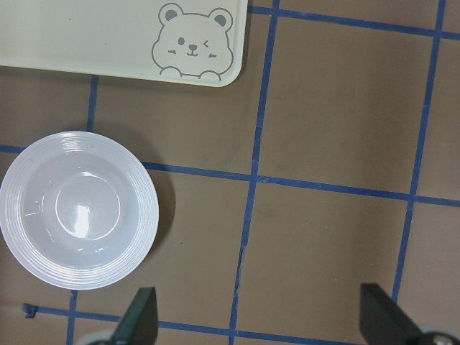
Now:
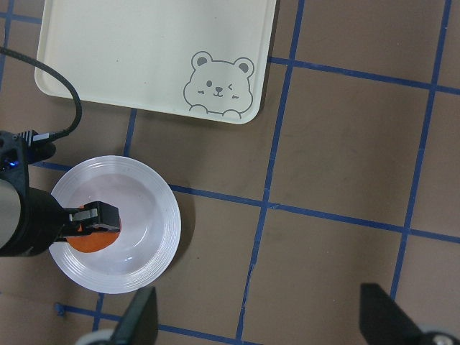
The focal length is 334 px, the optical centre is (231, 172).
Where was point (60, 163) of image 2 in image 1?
[11, 144]
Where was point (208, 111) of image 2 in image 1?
[181, 74]
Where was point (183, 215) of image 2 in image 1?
[161, 195]
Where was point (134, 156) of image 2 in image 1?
[99, 131]
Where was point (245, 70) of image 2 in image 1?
[222, 24]
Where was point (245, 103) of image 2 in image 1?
[225, 63]
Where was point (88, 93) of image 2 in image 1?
[38, 59]
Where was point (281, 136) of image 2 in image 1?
[268, 98]
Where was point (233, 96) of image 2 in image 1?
[210, 55]
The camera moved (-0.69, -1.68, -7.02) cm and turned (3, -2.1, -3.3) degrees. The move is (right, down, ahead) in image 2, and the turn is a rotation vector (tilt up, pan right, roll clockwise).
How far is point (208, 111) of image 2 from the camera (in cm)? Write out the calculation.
In image 1: (181, 74)
Lens distortion: small
Corrected for the turn = (181, 74) rotated by (-3, 2.1, 3.3) degrees = (199, 91)
Shift in y = 91 − 111 = -20 px
Pixels from centre = 91 − 172 = -81 px
Depth = (focal length × move down − pixels from centre × move ahead) / shift = (334 × (-1.68) − (-81) × (-7.02)) / (-20) = (-561.12 − 568.62) / (-20) = -1129.74 / (-20) = 56.5 cm
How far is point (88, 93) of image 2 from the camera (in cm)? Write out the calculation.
In image 1: (38, 59)
Lens distortion: small
Corrected for the turn = (38, 59) rotated by (-3, 2.1, 3.3) degrees = (63, 70)
Shift in x = 63 − 88 = -25 px
Pixels from centre = 63 − 231 = -168 px
Depth = (focal length × move right − pixels from centre × move ahead) / shift = (334 × (-0.69) − (-168) × (-7.02)) / (-25) = (-230.46 − 1179.36) / (-25) = -1409.82 / (-25) = 56.4 cm
